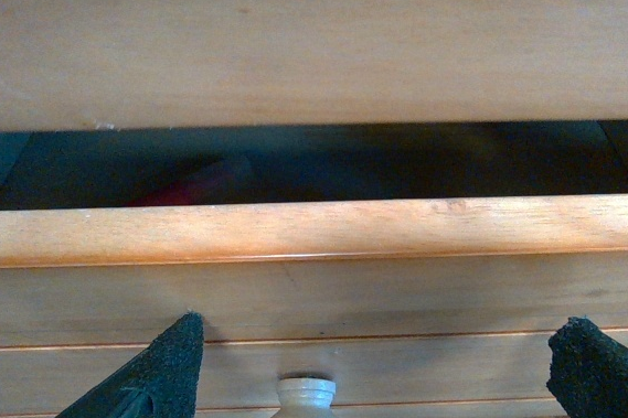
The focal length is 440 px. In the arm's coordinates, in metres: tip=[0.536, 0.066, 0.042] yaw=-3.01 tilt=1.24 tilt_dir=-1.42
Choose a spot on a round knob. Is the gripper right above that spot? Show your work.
Round knob: at (306, 416)
Spot straight below the gripper: (373, 327)
Offset right in the image ≈ -0.018 m
Offset up in the image ≈ -0.009 m
Image right, in the arm's axes = (cos(yaw), sin(yaw)) = (cos(-3.01), sin(-3.01)) = (-0.991, -0.131)
Image up, in the arm's axes = (-sin(yaw), cos(yaw)) = (0.131, -0.991)
Move = offset right × image right + offset up × image up = -0.018 × (-0.991, -0.131) + (-0.009) × (0.131, -0.991) = (0.017, 0.011) m
Target = tip + move = (0.536, 0.066) + (0.017, 0.011) = (0.553, 0.077) m
Length of the move = √(0.017² + 0.011²) = 0.02025 m
Lined up (within 0.02 m)? 0.02025 ≥ 0.02, so no
